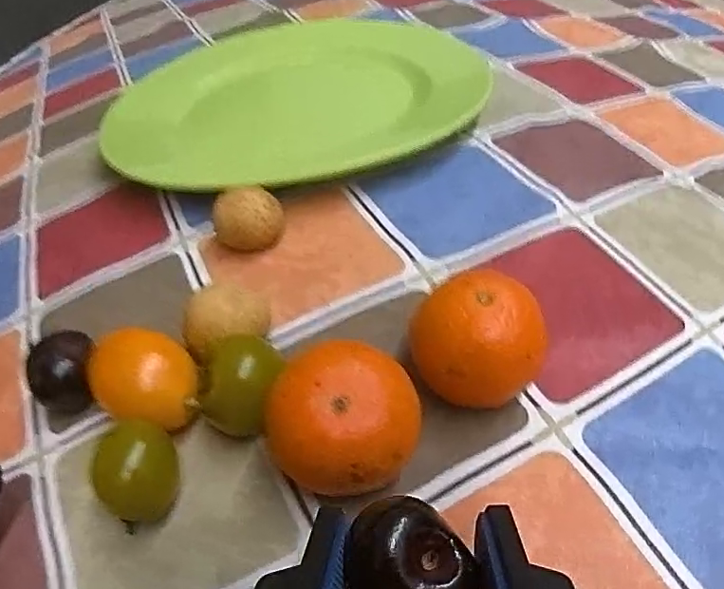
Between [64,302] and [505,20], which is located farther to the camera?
[505,20]

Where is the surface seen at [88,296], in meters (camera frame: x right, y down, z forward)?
(-0.115, -0.002, 0.228)

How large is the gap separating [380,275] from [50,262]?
0.16m

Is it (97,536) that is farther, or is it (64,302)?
(64,302)

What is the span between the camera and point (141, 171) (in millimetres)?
258

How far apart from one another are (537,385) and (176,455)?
0.364ft

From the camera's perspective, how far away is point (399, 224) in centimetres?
24.1

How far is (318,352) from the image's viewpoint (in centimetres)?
15.2

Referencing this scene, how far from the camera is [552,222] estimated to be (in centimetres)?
23.6

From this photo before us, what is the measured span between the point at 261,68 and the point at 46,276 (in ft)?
0.67

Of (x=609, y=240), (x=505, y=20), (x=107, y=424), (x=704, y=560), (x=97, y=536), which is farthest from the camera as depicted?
(x=505, y=20)

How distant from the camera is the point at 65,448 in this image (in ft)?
0.57

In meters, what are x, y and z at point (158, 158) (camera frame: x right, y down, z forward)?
(-0.103, -0.070, 0.278)

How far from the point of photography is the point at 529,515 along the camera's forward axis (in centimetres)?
14.5

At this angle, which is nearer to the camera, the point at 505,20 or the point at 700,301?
the point at 700,301

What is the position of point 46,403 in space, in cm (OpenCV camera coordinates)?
(-10.7, 3.3, 17.5)

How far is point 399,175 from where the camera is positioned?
26.8 centimetres

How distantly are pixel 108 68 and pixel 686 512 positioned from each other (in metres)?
0.51

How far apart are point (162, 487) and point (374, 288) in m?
0.10

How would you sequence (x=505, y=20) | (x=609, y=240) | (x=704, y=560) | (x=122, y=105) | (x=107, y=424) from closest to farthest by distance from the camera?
(x=704, y=560) → (x=107, y=424) → (x=609, y=240) → (x=122, y=105) → (x=505, y=20)

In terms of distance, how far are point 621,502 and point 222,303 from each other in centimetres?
13.3

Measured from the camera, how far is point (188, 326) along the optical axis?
18.1cm

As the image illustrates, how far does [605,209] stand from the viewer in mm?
242
